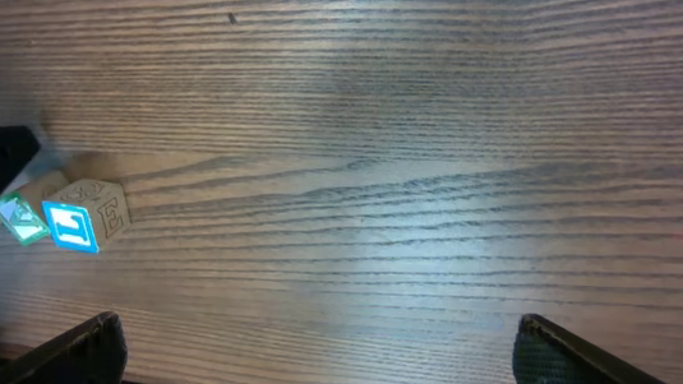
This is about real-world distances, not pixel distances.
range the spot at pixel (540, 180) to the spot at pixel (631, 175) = 1.4 in.
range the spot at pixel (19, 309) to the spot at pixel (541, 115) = 15.6 in.
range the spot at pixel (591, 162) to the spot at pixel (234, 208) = 6.9 in.
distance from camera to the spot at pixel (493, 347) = 9.4 in.
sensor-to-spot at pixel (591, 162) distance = 7.1 in.
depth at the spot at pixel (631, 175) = 7.1 in.
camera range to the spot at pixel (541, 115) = 6.9 in.
